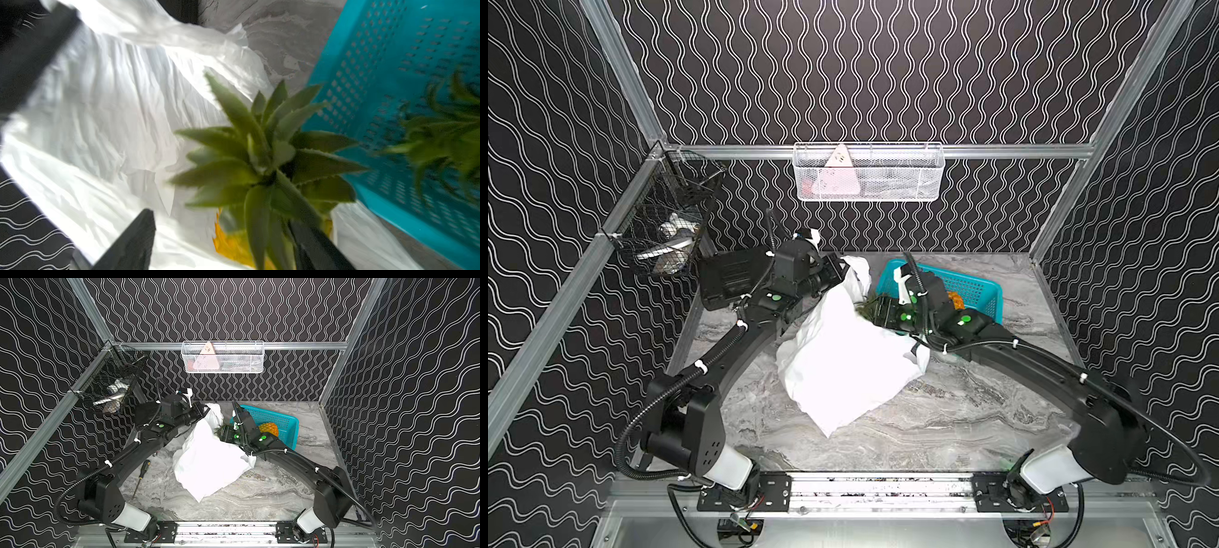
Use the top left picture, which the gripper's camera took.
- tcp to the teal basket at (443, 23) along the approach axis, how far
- 19.5 cm
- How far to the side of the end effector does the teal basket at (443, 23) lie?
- Right: 25.8 cm
